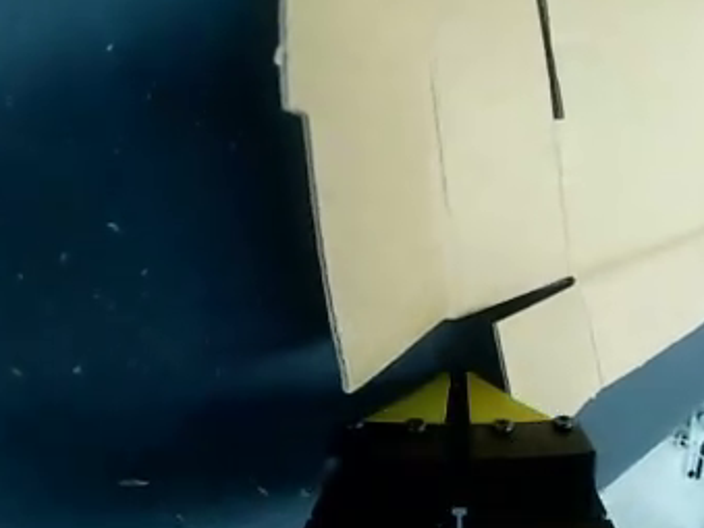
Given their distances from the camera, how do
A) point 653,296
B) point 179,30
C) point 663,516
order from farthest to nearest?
point 663,516, point 653,296, point 179,30

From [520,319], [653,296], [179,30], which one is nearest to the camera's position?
[179,30]

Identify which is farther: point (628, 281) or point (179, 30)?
point (628, 281)

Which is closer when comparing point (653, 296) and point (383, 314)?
point (383, 314)

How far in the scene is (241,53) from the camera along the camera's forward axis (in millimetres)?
83

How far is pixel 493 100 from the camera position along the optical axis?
101 mm

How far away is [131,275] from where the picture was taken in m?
0.083

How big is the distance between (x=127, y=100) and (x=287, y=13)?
0.131 feet

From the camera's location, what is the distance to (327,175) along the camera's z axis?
7.1cm

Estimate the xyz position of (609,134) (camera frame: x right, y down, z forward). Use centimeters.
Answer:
(7.9, -4.1, 11.5)

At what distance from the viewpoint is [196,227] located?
0.086 meters

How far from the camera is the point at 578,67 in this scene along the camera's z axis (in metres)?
0.108

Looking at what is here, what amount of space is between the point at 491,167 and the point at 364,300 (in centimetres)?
5.1

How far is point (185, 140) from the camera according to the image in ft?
0.272

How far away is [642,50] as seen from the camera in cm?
11.6

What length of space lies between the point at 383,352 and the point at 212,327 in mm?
37

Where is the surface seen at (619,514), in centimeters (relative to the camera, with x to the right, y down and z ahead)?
(103.9, 111.0, 137.1)

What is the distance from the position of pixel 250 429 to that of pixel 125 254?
4.7cm

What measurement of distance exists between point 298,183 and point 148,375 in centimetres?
5.4

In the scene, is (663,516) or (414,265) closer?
(414,265)

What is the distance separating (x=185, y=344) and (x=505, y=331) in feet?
0.249

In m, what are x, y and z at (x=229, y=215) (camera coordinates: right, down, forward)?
(-0.026, -0.009, 0.088)

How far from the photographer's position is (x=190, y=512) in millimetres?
93
